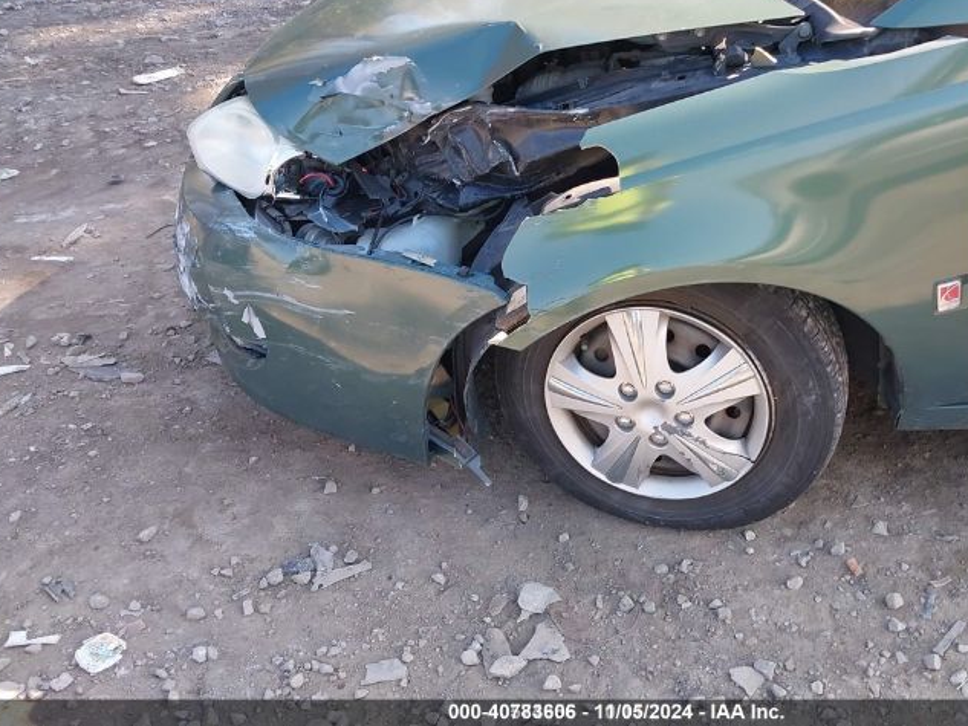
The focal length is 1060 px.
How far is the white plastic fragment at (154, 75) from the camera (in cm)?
560.9
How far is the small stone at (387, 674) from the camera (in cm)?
237.3
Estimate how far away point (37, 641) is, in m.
2.47
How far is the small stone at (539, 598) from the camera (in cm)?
252.0
